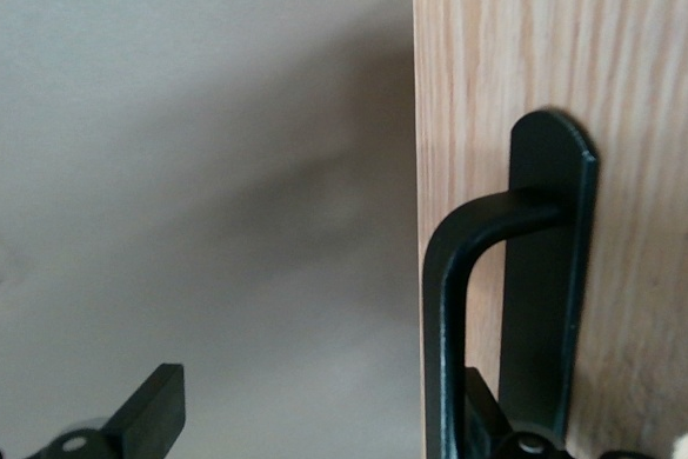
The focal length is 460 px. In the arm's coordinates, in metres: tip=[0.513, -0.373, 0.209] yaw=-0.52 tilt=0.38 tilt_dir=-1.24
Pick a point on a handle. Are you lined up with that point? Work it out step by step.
Handle: pixel (443, 314)
Spot straight below the gripper: (251, 171)
Gap right in the picture: about 0.029 m
Gap up in the picture: about 0.035 m, after correcting for the viewing angle (in raw pixels, the point is below the landing spot)
Picture right, in the arm's axes = (cos(yaw), sin(yaw)) = (cos(-0.52), sin(-0.52)) = (0.868, -0.497)
Picture up, in the arm's axes = (-sin(yaw), cos(yaw)) = (0.497, 0.868)
Move = gap right * picture right + gap up * picture up = 0.029 * (0.868, -0.497) + 0.035 * (0.497, 0.868) = (0.043, 0.016) m
New position = tip + move = (0.513, -0.373) + (0.043, 0.016) = (0.556, -0.357) m
Length of the move = sqrt(0.043^2 + 0.016^2) = 0.046 m
Lined up (within 0.02 m)? 0.046 >= 0.02, so no
